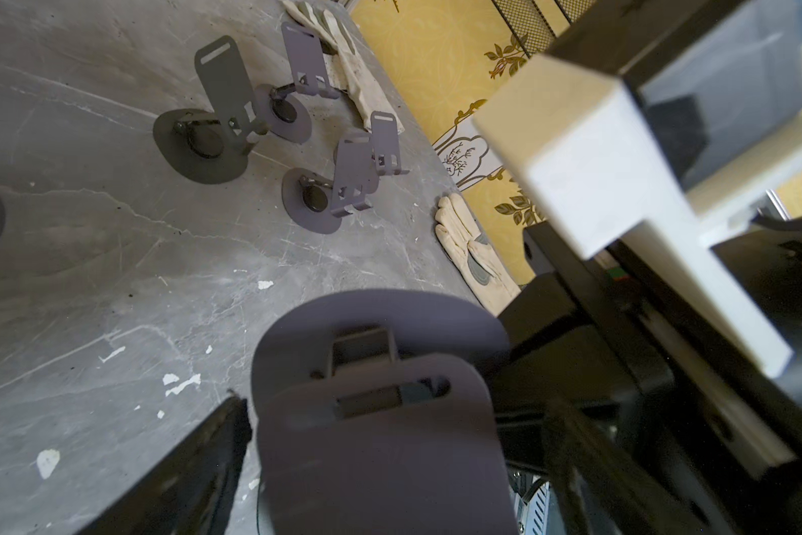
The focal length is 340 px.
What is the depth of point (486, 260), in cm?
63.1
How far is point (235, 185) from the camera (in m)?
0.347
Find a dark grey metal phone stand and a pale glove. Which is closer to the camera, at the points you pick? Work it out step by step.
Dark grey metal phone stand: at (282, 110), depth: about 43.9 cm
Pale glove: at (460, 236), depth: about 60.3 cm
Compare the depths: 43.9 < 60.3
Closer to the camera: dark grey metal phone stand
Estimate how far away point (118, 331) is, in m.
0.233
